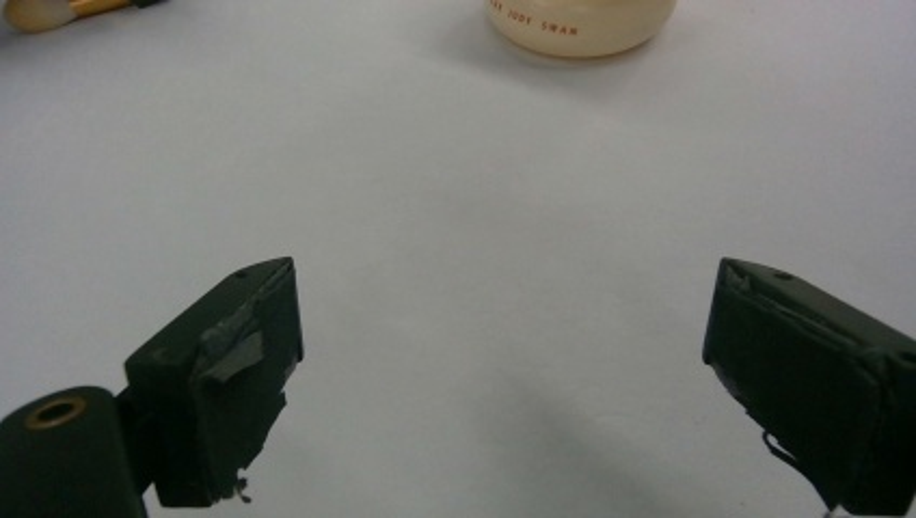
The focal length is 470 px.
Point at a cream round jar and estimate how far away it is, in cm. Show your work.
Location: (560, 26)
Endpoints: (497, 29), (659, 29)
Apparent size = 659 - 497 = 162 px
True size ≈ 8.2 cm
Depth = focal length * true size / apparent size = 470 * 8.2 / 162 = 23.8 cm
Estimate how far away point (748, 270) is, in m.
0.080
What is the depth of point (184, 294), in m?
0.171
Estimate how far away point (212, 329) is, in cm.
6.6
